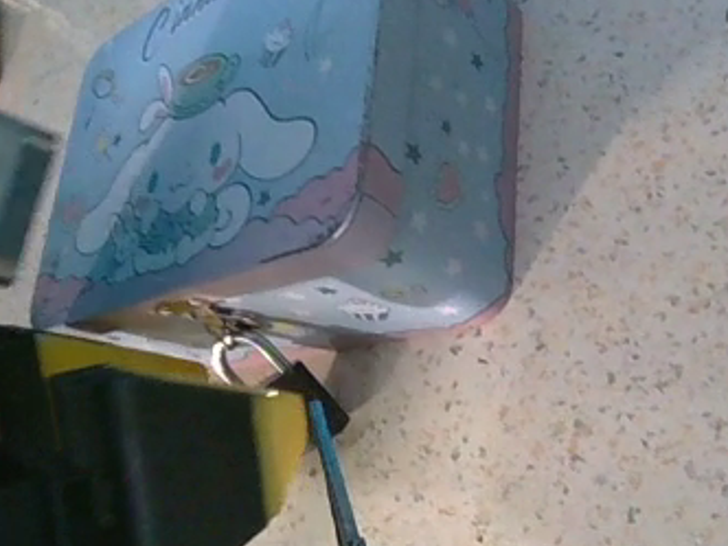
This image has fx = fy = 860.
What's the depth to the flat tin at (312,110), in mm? 245 millimetres
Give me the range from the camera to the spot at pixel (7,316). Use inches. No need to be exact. 21 inches
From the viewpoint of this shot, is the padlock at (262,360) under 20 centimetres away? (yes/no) no
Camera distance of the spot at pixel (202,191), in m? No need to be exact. 0.27 metres
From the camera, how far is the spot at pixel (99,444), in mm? 201 millimetres
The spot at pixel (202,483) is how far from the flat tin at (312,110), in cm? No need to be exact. 11 centimetres
